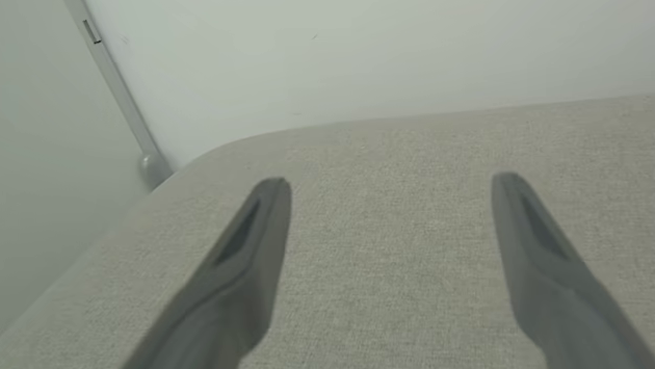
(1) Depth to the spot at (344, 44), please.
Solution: I'd estimate 27.4 inches.
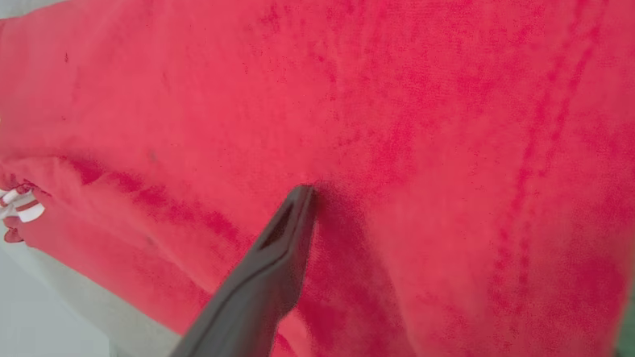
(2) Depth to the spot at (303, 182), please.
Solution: I'd estimate 4.5 inches.
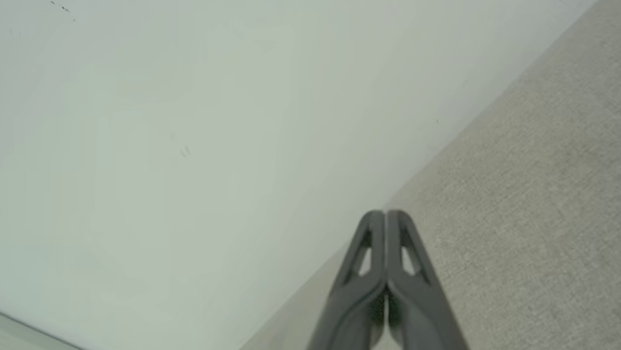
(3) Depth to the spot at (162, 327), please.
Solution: I'd estimate 38.7 inches.
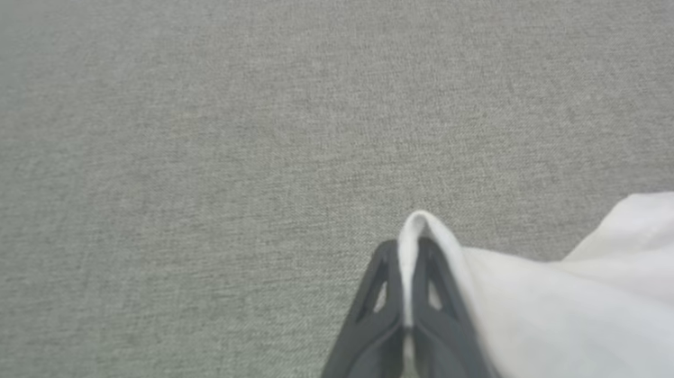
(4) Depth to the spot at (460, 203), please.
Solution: I'd estimate 6.1 inches.
